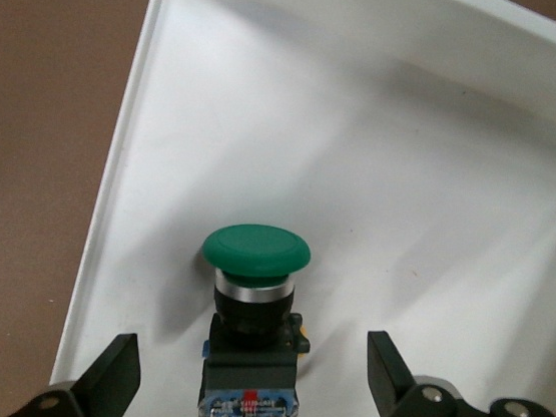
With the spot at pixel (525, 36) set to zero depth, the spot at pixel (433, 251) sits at 7.3cm.
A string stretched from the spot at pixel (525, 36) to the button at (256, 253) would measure 10.3cm.
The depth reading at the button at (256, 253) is 13.9cm.
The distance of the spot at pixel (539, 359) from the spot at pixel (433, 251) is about 7.7cm.
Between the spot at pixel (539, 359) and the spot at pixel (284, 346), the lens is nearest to the spot at pixel (284, 346).
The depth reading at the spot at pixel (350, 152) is 16.0cm.
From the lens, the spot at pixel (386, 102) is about 15.8cm away.
